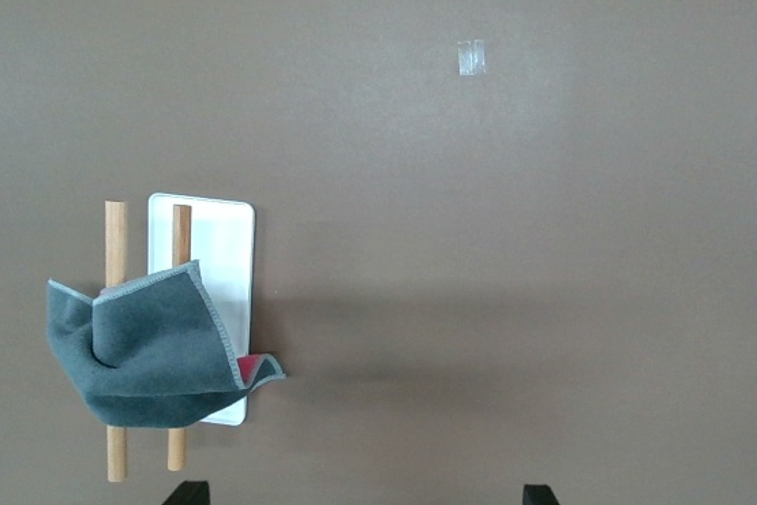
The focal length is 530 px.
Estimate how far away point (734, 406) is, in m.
0.559
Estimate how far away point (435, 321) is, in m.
0.554
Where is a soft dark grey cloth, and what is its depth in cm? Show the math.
Position in the image: (145, 352)
Edge pixels: (154, 273), (175, 426)
Apparent span = √((175 − 154)² + (426 − 273)²) = 154 px
Real span ≈ 13.5 cm
Depth = focal length × real span ÷ apparent span = 530 × 13.5 ÷ 154 = 46.5 cm
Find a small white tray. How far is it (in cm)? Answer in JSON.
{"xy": [224, 225], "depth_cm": 53.6}
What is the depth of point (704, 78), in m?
0.494
